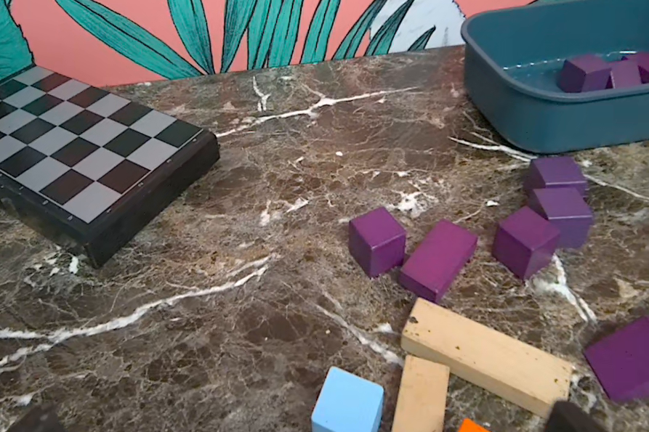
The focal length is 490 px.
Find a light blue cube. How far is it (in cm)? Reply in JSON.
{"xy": [348, 407], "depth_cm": 24.2}
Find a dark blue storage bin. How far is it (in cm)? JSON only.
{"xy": [523, 41], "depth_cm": 52.0}
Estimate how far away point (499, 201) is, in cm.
38.9
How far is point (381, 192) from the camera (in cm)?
40.5
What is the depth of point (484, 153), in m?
0.437
